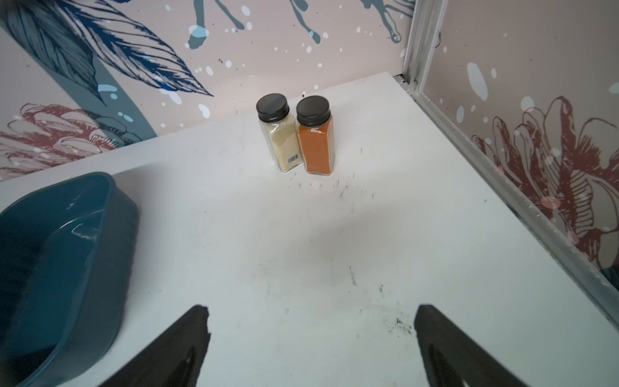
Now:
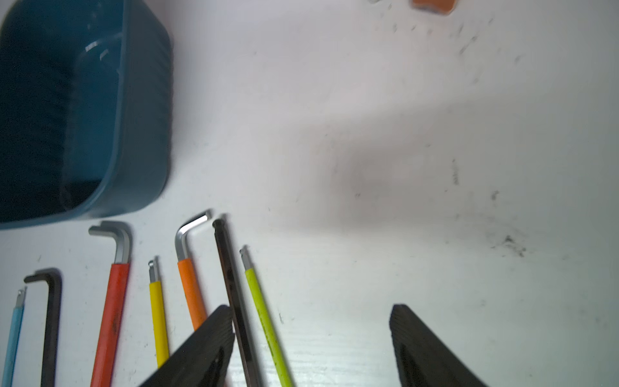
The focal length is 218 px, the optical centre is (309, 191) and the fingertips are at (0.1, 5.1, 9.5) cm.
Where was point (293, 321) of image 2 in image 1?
out of view
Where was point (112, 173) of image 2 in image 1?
[68, 336]
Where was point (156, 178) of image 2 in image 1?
[107, 334]
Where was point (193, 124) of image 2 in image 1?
[150, 276]
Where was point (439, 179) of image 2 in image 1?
[342, 284]
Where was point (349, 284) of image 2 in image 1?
out of view
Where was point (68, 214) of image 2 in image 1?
out of view
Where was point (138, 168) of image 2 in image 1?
[92, 327]
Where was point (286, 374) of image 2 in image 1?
out of view
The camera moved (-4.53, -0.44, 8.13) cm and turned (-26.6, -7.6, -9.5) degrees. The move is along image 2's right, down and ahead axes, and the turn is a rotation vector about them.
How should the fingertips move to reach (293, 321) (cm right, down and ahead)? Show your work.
Same point in image 1: out of view, so can't triangulate
Depth ≈ 19.1 cm
Right of the camera ≈ -1.4 cm
Down from the camera ≈ 10.6 cm
Offset = (right, down, depth) - fingertips = (-1.4, 10.6, 19.1) - (0.1, 5.1, 9.5) = (-1.5, 5.5, 9.6) cm
Would the fingertips close on that exact spot? no
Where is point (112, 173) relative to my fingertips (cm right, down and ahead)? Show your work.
Same point in image 1: (68, 336)
Lens distortion: small, but non-square pixels can throw off triangulation
Depth ≈ 17.2 cm
Right of the camera ≈ -15.7 cm
Down from the camera ≈ -1.3 cm
Offset = (right, down, depth) - fingertips = (-15.7, -1.3, 17.2) - (0.1, 5.1, 9.5) = (-15.8, -6.4, 7.7) cm
Would the fingertips close on that exact spot? no
